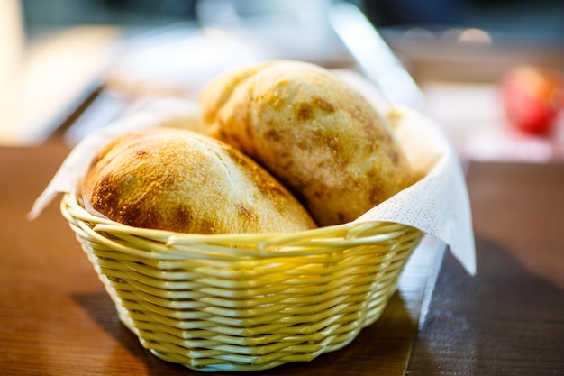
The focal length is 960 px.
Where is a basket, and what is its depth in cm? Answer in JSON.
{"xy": [244, 288], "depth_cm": 48.9}
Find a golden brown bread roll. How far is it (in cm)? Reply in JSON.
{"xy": [188, 186], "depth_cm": 51.5}
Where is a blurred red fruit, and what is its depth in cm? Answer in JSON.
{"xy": [532, 97], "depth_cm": 109.5}
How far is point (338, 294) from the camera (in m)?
0.513
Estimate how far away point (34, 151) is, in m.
0.841
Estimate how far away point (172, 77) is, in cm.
118.8
